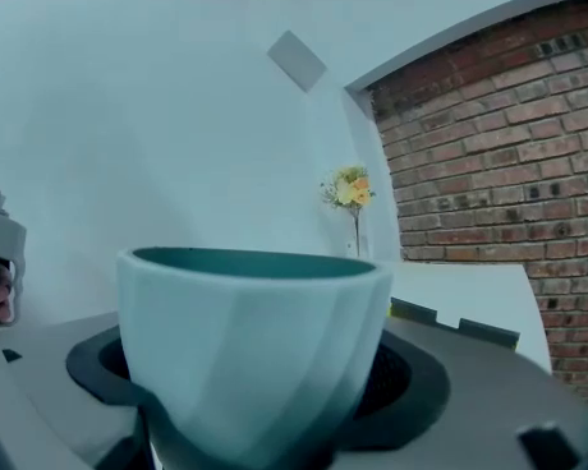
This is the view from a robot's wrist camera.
In this picture, how far from the camera is the point at (109, 307)?
1: 14.9 cm
2: 31.0 cm
2
Measure how far the point at (109, 307) and the point at (404, 70) are from each other.
1: 188.3 cm
2: 301.5 cm
3: 117.6 cm
4: 482.8 cm
3
What's the camera's distance to the point at (155, 68)?
1: 32.7 cm
2: 19.2 cm
3: 55.7 cm
4: 94.9 cm
1
Can you measure the point at (375, 119) to the point at (155, 68)?
1: 40.3 cm
2: 81.8 cm
3: 19.8 cm
4: 166.1 cm
2
Find the real distance, not the image one, between the point at (169, 75) and the point at (353, 206).
1: 65.0 cm
2: 114.4 cm
1
Does the point at (404, 70) sit beyond the 100 cm mark from the camera?
1: Yes
2: No
2
The point at (375, 119) or the point at (196, 42): which one is farther away from the camera?
1: the point at (375, 119)
2: the point at (196, 42)
1
